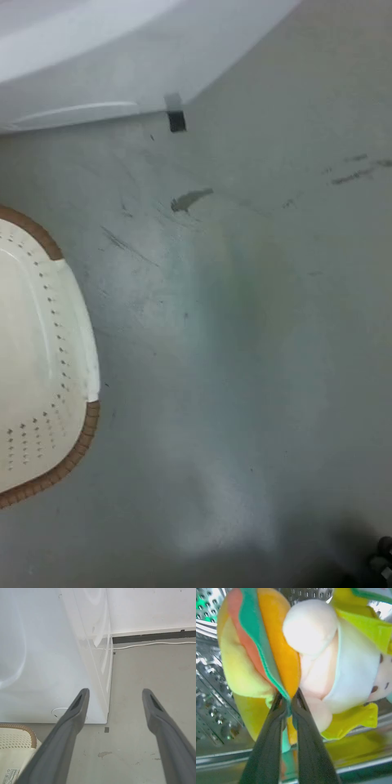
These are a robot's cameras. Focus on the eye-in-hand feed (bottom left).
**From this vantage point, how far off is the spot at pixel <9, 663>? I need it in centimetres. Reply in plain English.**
The camera is separated from the spot at pixel <9, 663> by 31.3 cm.

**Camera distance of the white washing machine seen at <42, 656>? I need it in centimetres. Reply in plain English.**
The distance from the camera to the white washing machine seen at <42, 656> is 25.6 cm.

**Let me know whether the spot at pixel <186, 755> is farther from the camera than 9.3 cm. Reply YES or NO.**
NO.

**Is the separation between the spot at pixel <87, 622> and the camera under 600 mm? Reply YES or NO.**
YES.

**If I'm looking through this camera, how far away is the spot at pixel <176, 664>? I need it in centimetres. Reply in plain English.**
The spot at pixel <176, 664> appears at a camera distance of 60.4 cm.

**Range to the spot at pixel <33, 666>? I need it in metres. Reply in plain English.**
From the lens, the spot at pixel <33, 666> is about 0.282 m away.

